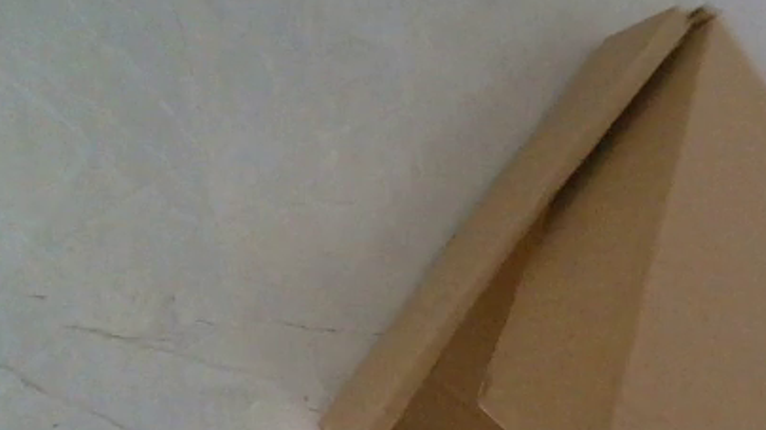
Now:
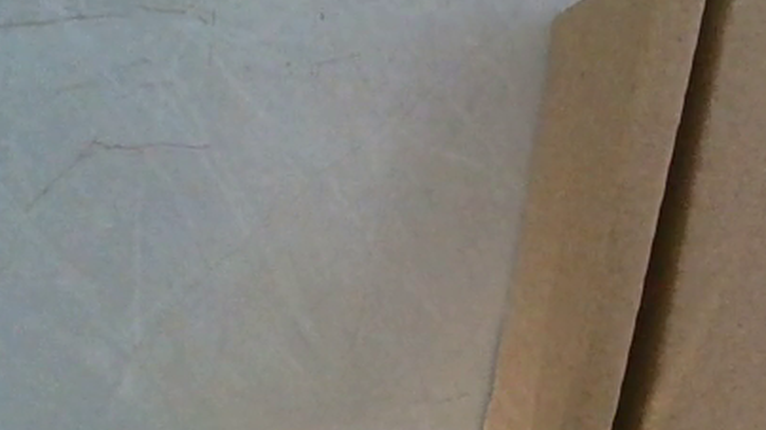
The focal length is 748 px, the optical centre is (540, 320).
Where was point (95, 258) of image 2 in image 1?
[339, 90]
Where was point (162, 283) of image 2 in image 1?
[363, 112]
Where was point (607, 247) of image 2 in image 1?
[582, 130]
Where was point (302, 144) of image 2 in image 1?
[443, 69]
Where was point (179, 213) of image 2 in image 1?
[381, 82]
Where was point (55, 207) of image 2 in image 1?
[331, 60]
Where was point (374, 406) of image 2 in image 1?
[439, 215]
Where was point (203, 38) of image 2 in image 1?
[415, 6]
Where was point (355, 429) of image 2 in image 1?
[426, 224]
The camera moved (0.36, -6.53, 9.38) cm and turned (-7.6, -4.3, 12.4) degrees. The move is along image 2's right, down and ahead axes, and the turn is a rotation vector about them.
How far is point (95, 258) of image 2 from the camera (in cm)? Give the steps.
Same point in image 1: (339, 90)
Lens distortion: small
With the camera's turn undone = (339, 90) rotated by (7.6, 4.3, -12.4) degrees = (333, 28)
Parallax in x = 333 − 95 = 238 px
Pixels from centre = 333 − 540 = -207 px
Depth = (focal length × move right − pixels from centre × move ahead) ÷ parallax = (748 × 0.36 − (-207) × 9.38) ÷ 238 = (269.28 − (-1941.66)) ÷ 238 = 2210.94 ÷ 238 = 9.3 cm
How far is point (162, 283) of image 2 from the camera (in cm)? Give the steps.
Same point in image 1: (363, 112)
Lens distortion: small
With the camera's turn undone = (363, 112) rotated by (7.6, 4.3, -12.4) degrees = (362, 45)
Parallax in y = 45 − 283 = -238 px
Pixels from centre = 45 − 320 = -275 px
Depth = (focal length × move down − pixels from centre × move ahead) ÷ parallax = (748 × (-6.53) − (-275) × 9.38) ÷ (-238) = (-4884.44 − (-2579.5)) ÷ (-238) = -2304.94 ÷ (-238) = 9.7 cm
